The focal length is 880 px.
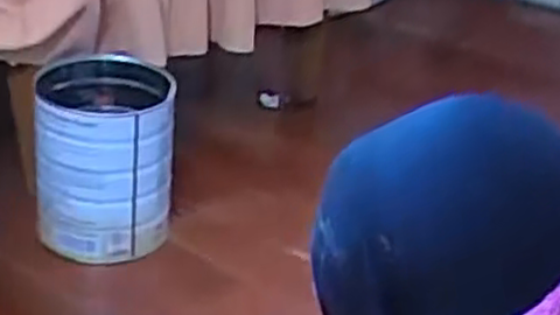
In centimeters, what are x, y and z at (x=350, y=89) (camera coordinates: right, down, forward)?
(12.5, -12.1, 157.1)

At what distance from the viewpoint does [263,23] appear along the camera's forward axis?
1.133 meters

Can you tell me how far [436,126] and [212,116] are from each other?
84.0cm

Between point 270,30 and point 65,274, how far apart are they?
440mm

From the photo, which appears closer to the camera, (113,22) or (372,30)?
(113,22)

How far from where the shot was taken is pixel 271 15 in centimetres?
111.8

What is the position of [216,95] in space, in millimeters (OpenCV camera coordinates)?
(-83, -81, 1142)

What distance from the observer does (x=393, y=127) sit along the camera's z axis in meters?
0.351

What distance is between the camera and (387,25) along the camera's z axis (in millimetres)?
1631

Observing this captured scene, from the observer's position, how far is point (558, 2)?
1.799 m

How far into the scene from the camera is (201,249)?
921mm

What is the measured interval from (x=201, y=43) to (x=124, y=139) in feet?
0.854

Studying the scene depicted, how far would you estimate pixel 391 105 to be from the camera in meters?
1.654

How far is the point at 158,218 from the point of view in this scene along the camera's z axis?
915 millimetres

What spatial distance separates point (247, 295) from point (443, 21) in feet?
3.223

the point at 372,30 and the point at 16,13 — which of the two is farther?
the point at 372,30

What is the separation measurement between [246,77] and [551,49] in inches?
30.59

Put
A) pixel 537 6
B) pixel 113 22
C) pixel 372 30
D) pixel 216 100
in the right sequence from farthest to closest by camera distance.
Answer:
pixel 537 6 → pixel 372 30 → pixel 216 100 → pixel 113 22

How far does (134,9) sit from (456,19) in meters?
0.899

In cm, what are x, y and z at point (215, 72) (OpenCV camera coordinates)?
(-8.2, -10.6, 110.3)

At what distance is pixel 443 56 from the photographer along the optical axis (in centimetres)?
169.0

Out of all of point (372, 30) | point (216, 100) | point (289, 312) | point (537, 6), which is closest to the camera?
point (289, 312)

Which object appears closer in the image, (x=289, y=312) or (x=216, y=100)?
(x=289, y=312)
